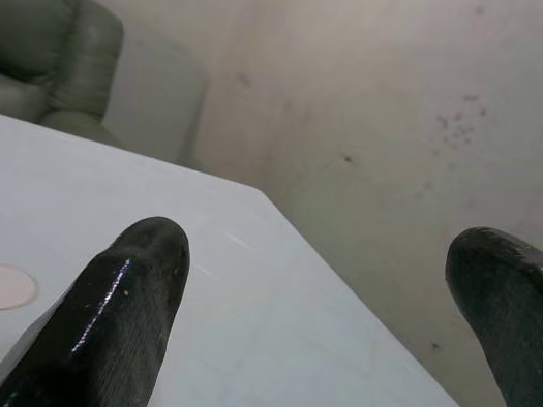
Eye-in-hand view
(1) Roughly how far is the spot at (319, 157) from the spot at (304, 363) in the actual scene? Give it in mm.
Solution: Approximately 691 millimeters
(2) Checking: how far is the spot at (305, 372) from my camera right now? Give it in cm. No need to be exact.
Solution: Approximately 31 centimeters
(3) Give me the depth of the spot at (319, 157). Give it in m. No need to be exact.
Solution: Approximately 0.97 meters
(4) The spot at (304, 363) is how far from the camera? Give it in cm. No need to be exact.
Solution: Approximately 32 centimeters
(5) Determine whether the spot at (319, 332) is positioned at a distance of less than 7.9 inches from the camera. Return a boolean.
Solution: False
